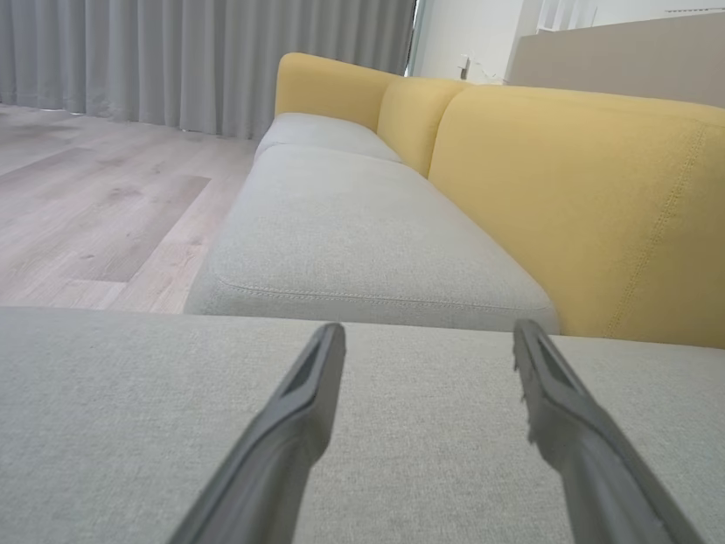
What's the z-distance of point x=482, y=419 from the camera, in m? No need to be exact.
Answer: 0.31 m.
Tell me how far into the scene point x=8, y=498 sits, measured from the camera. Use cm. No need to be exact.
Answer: 22 cm.
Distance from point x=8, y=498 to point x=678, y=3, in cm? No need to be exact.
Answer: 175 cm.
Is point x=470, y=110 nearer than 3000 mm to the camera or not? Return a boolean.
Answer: True
